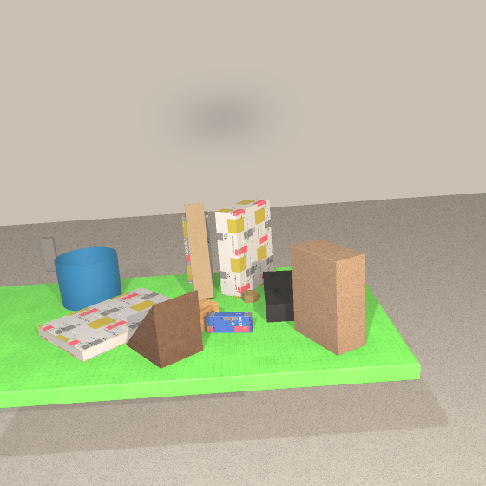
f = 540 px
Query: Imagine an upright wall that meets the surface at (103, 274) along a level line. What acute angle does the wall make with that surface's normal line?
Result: About 89 deg.
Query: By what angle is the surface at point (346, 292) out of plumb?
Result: About 0 deg.
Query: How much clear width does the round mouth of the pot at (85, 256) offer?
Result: About 13.3 cm.
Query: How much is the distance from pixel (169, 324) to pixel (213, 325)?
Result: About 13.6 cm.
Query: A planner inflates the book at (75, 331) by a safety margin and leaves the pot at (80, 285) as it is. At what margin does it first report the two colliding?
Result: About 1.4 cm.
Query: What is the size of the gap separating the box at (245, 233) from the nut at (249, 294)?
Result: About 0.7 cm.
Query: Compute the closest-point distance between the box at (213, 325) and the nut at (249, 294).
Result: About 12.4 cm.
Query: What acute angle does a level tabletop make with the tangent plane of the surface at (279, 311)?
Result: About 90 deg.
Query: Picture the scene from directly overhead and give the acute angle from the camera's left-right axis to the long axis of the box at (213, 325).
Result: About 8 deg.
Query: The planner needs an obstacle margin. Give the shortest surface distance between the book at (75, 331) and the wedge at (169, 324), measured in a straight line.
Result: About 0.5 cm.
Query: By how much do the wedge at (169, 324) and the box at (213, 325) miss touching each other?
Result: About 4.5 cm.
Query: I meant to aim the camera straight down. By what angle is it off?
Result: About 73 deg.
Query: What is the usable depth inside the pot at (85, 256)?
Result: About 9.9 cm.
